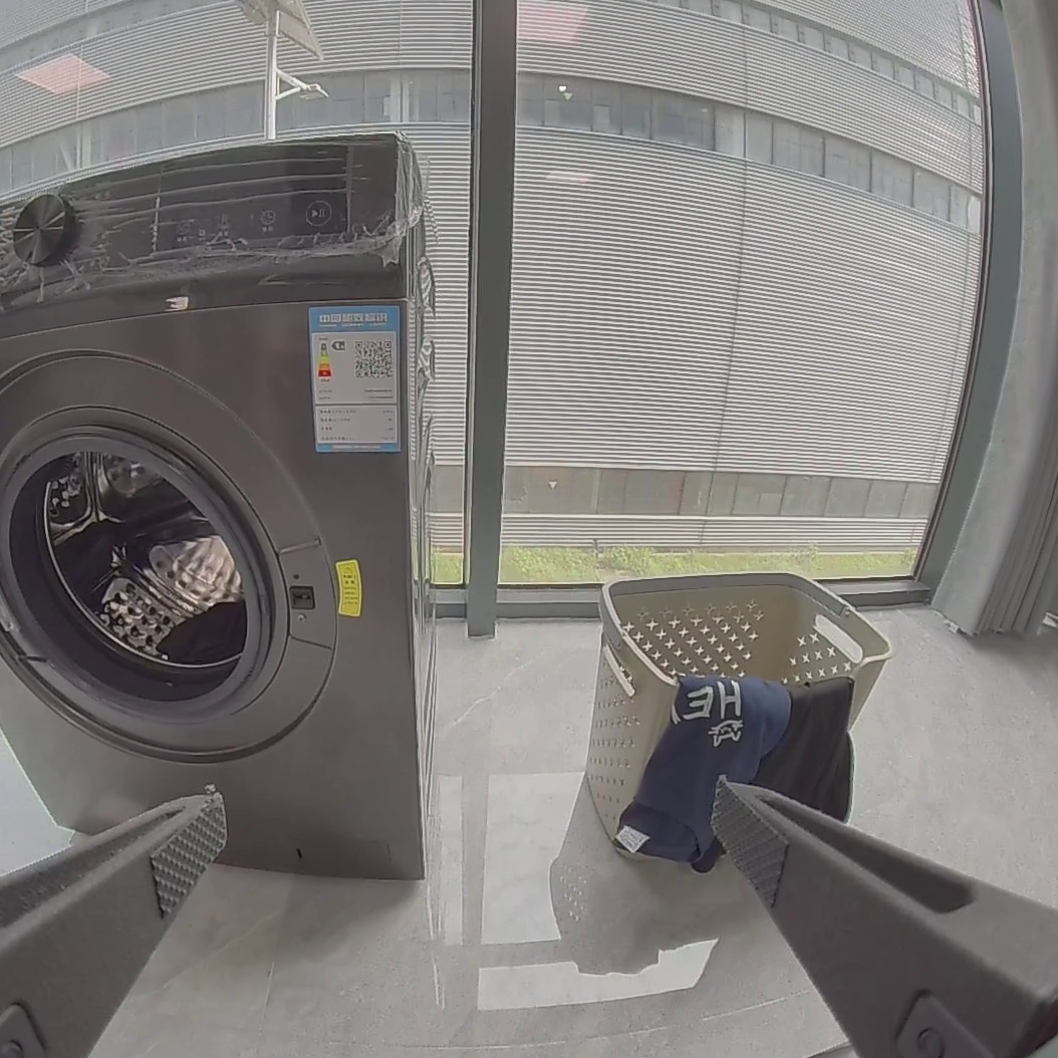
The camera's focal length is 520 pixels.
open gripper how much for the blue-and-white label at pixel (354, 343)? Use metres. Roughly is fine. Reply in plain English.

The blue-and-white label at pixel (354, 343) has a width of 0.07 m.

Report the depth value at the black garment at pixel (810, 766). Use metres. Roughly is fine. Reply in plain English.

The camera is separated from the black garment at pixel (810, 766) by 0.55 m.

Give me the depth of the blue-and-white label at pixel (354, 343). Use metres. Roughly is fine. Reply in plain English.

The distance from the camera to the blue-and-white label at pixel (354, 343) is 0.36 m.

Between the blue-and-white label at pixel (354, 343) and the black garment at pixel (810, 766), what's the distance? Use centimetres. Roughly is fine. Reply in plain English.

Going straight from the blue-and-white label at pixel (354, 343) to the black garment at pixel (810, 766) covers 70 cm.

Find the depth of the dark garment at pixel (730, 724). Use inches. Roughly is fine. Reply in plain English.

The distance between the lens and the dark garment at pixel (730, 724) is 20 in.

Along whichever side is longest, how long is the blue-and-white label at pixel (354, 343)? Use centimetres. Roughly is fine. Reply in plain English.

Measured along its longest side, the blue-and-white label at pixel (354, 343) is about 11 cm.

